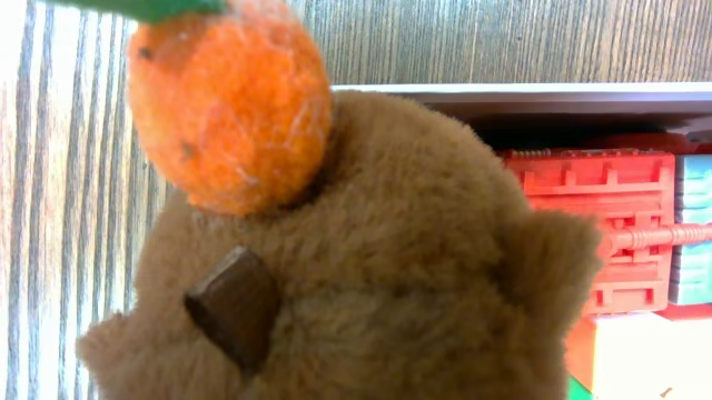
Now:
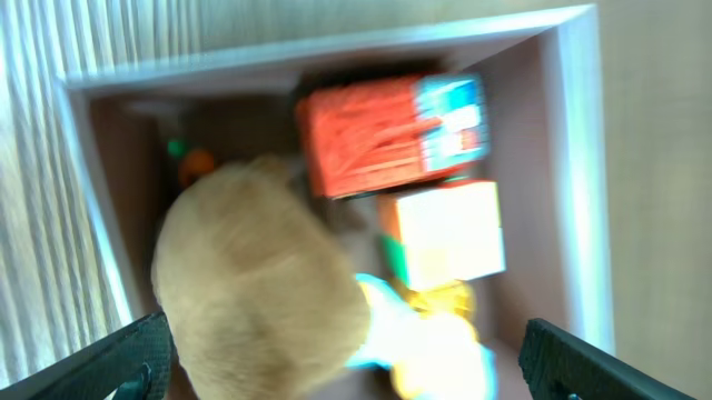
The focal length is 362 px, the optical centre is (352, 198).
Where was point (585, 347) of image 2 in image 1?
on the gripper
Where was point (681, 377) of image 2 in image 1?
out of view
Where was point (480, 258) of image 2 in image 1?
out of view
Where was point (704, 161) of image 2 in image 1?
out of view
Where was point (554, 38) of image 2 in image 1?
out of view
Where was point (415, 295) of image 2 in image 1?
out of view
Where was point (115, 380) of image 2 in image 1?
on the gripper
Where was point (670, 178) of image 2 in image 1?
out of view
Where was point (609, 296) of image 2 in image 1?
out of view
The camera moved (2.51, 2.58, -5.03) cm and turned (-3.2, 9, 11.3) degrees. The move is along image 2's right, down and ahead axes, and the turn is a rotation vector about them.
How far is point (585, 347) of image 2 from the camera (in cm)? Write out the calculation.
Same point in image 1: it moves with the camera, so can't triangulate
Estimated depth ≈ 7.4 cm
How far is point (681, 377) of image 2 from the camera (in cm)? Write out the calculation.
Same point in image 1: out of view, so can't triangulate
Estimated depth ≈ 30.7 cm
